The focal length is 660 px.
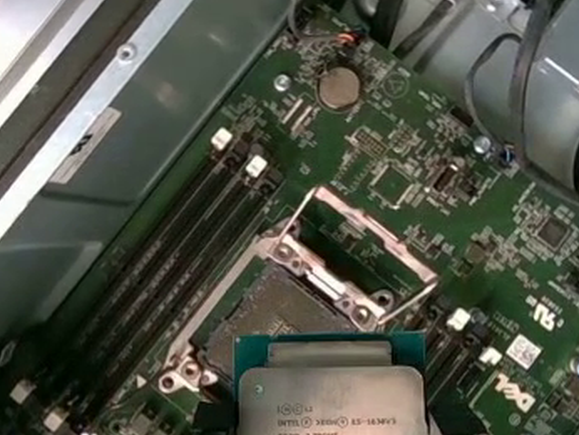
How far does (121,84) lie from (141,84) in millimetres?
42

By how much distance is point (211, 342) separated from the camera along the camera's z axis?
12.50 inches

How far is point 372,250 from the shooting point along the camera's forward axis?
0.318 metres

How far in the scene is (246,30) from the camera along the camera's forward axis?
277 millimetres

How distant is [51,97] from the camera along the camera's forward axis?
0.172 meters

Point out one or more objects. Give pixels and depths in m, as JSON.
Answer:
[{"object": "cpu cover", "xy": [355, 248], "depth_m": 0.318}]

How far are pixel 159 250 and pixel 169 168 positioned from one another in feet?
0.130

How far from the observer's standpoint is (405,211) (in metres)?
0.317

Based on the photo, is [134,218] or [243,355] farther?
[134,218]

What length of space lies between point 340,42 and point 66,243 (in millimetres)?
157

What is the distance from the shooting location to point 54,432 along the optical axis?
1.051ft

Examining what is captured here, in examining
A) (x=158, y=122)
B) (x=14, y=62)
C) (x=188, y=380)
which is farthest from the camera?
(x=14, y=62)

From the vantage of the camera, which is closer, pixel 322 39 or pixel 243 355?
pixel 243 355

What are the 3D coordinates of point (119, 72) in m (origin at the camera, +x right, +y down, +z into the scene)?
(-0.045, -0.039, 0.174)

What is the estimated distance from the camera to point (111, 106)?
0.207 meters

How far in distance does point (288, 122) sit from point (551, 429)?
0.190 metres

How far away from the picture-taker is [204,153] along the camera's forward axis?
0.317 meters

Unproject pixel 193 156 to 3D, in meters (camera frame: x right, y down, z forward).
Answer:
(-0.046, -0.030, 0.318)
